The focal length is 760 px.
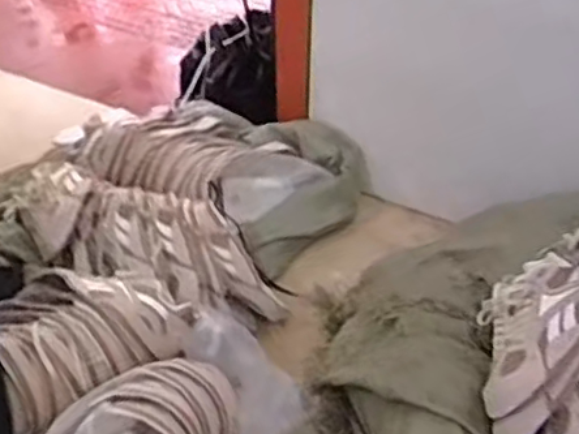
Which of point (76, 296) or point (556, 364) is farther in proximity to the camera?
point (76, 296)

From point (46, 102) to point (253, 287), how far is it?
85.1 cm

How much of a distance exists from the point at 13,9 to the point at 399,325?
2030 mm

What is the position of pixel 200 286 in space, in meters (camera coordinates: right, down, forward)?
(-0.149, 0.116, 1.273)

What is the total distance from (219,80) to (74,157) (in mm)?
413

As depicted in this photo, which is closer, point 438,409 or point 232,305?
point 438,409

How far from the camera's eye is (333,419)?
1072 millimetres

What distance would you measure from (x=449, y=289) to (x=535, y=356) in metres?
0.251

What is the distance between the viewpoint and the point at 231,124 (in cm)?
164.8

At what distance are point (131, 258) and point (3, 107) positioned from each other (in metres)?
0.769

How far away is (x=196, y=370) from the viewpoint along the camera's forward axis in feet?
3.601

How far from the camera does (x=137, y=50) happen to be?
234.8 centimetres

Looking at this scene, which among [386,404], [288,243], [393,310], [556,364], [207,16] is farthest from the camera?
[207,16]

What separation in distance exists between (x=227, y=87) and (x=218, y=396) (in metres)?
0.818

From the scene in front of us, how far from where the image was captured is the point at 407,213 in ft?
5.345

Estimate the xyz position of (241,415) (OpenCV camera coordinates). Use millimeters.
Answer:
(-72, 302, 1145)

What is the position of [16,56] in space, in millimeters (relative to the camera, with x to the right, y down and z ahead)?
(-879, -515, 2518)

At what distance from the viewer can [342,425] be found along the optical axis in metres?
1.074

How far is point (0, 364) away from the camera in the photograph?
1.069 m

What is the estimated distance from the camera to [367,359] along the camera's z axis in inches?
40.78

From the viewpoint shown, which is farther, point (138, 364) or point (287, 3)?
point (287, 3)

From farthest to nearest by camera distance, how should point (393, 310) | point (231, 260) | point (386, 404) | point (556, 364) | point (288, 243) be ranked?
point (288, 243) → point (231, 260) → point (393, 310) → point (386, 404) → point (556, 364)

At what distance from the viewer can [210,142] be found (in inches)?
60.52
